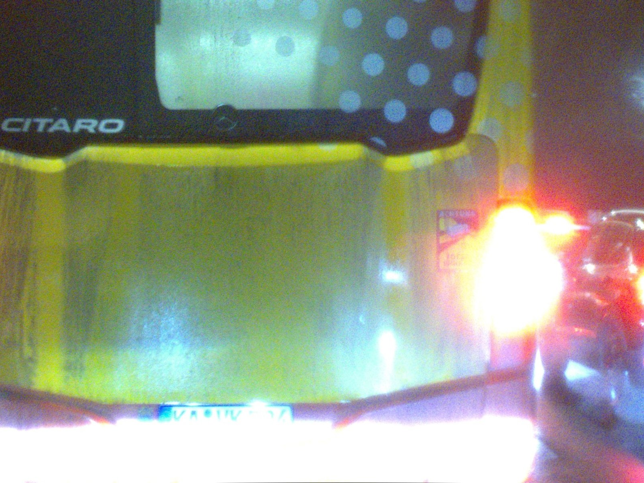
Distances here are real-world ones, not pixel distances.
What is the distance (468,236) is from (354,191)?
48 centimetres

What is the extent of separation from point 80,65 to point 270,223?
0.96 m

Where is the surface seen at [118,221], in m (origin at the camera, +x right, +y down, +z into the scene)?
(-0.79, -0.08, 5.38)

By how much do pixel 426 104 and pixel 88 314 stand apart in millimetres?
1554

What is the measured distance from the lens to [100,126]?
17.5ft

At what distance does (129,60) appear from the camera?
532cm

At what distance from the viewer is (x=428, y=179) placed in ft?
17.6

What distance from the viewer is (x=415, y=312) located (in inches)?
213

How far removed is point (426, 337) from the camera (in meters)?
5.38

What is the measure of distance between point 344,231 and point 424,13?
2.95 feet

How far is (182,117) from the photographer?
534cm

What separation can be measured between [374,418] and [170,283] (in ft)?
3.12

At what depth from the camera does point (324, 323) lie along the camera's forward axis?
5.38 meters

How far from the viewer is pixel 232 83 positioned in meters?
5.35

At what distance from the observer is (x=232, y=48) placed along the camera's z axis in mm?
5351

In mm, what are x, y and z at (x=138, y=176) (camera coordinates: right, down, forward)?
(-714, -253, 5374)

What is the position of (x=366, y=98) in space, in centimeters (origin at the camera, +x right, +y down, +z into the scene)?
(17, -55, 538)

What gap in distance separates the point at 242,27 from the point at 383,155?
734 millimetres
